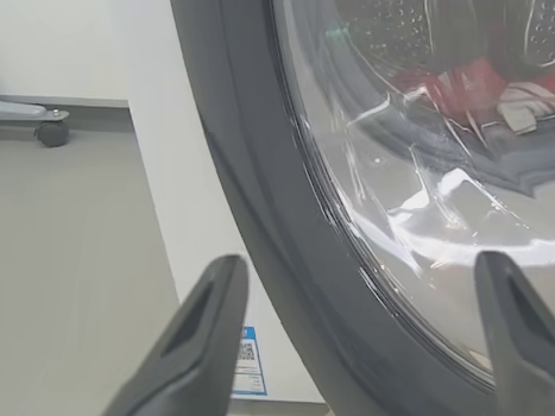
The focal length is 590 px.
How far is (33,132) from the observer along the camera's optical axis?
1.142 meters

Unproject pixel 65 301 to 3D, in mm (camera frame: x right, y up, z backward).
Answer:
(-264, -118, -778)

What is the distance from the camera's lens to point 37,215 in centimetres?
94.6

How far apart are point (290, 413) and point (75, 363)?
25.8 cm

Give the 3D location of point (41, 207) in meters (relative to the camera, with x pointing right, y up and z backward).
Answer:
(-0.368, 0.002, -0.962)

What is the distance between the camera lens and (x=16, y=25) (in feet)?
3.501

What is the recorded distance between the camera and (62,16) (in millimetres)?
1037

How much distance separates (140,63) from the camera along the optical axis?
394 millimetres

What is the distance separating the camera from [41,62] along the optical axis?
1.100 m

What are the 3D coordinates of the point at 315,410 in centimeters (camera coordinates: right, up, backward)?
(3.9, -19.9, -58.3)

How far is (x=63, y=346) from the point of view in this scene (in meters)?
0.712

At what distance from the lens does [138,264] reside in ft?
2.694

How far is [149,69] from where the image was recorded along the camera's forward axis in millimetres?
396
